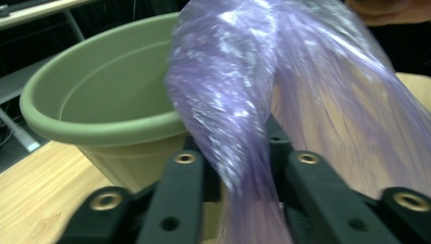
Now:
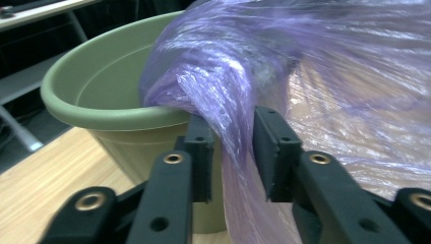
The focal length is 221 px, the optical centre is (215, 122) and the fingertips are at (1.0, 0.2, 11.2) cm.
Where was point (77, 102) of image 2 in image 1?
[60, 115]
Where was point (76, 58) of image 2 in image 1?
[62, 64]
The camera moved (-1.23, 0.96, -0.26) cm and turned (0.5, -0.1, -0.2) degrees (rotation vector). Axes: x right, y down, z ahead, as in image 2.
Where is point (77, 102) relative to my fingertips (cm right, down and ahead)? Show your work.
Same point in image 1: (60, 115)
Lens distortion: small
Without the rotation = (60, 115) rotated by (-0.5, 0.1, 0.2) degrees = (61, 116)
Parallax in x = 61 - 77 = -16 px
Pixels from centre = 61 - 215 = -154 px
Depth = (focal length × move right - pixels from centre × move ahead) / parallax = (221 × (-1.23) - (-154) × (-0.26)) / (-16) = (-271.83 - 40.04) / (-16) = -311.87 / (-16) = 19.5 cm
Right of the camera = (x - centre x) × depth / focal length = (77 - 215) × 19.5 / 221 = -12.2 cm
Down from the camera = (y - centre y) × depth / focal length = (102 - 122) × 19.5 / 221 = -1.8 cm
Offset = (right, down, depth) - fingertips = (-12.2, -1.8, 19.5) - (1.0, 0.2, 11.2) = (-13.2, -2.0, 8.3) cm
Between the fingers? no
